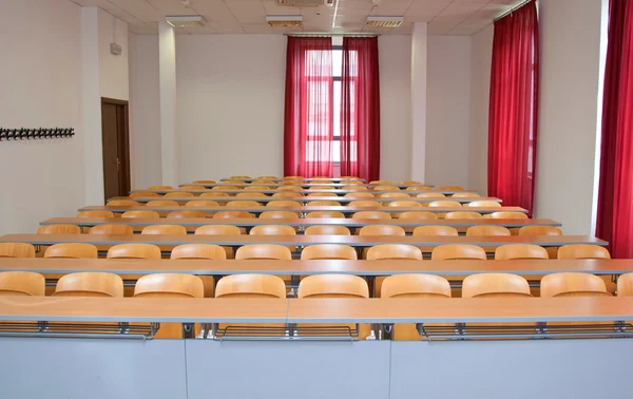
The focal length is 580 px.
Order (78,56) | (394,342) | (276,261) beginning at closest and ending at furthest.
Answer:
(394,342), (276,261), (78,56)

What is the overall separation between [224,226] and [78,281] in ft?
6.70

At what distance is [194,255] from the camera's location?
4500mm

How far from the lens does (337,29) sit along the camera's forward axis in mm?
11672

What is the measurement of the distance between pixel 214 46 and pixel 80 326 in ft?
33.5

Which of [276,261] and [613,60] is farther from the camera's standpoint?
[613,60]

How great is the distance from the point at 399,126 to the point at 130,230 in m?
7.95

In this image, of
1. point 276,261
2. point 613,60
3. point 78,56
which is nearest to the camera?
point 276,261

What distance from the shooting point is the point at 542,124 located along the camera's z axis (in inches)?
338

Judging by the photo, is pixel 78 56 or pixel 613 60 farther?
pixel 78 56

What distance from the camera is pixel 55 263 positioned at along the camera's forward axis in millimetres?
4047

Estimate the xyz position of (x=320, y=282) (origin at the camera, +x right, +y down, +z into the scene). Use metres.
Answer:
(0.02, 0.49, 3.45)

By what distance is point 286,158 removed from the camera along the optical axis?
12.3 m

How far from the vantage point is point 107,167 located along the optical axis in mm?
10336

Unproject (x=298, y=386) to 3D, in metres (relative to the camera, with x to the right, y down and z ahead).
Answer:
(-0.08, 0.86, 2.65)

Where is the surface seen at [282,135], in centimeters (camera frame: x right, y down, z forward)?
(-74, -138, 1246)

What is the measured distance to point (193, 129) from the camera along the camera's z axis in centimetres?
1240

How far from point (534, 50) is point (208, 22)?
5.88 metres

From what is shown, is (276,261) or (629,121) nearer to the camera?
(276,261)

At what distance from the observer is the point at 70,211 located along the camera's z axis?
8.92 meters

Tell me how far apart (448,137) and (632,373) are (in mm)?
10040

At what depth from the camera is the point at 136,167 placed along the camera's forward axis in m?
12.4

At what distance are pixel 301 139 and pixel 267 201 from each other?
4.77m
